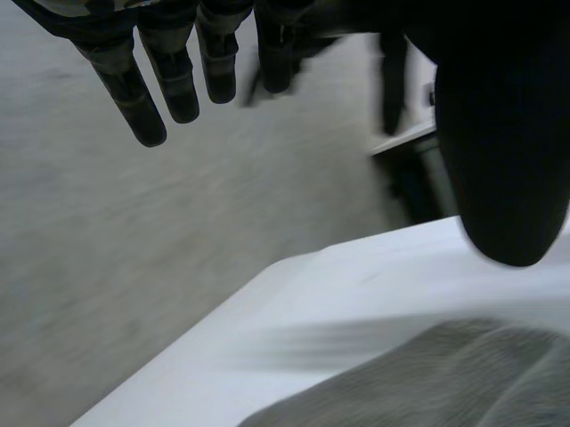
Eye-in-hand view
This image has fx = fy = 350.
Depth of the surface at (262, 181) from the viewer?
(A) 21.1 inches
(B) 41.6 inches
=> B
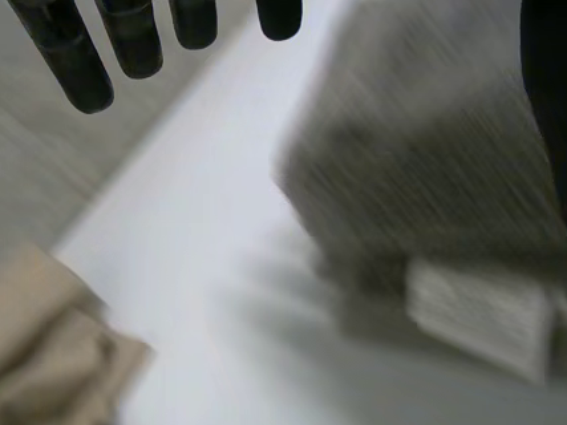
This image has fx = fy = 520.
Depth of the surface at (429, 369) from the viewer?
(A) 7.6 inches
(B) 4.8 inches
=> A
